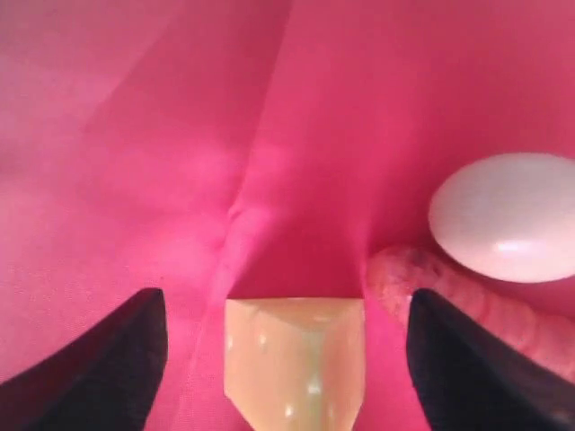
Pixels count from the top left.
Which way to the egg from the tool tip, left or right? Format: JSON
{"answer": "right"}
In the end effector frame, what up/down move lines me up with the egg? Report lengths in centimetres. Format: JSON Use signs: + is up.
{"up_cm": 2.2}
